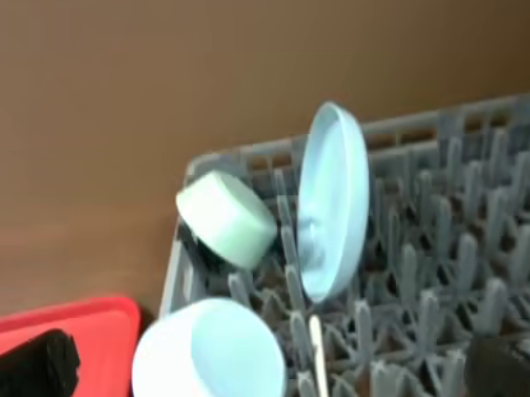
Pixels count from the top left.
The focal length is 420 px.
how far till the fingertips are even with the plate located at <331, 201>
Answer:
32.7 cm
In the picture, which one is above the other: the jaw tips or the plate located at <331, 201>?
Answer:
the plate located at <331, 201>
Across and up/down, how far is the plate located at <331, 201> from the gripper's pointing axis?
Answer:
right: 6.4 cm and down: 11.2 cm
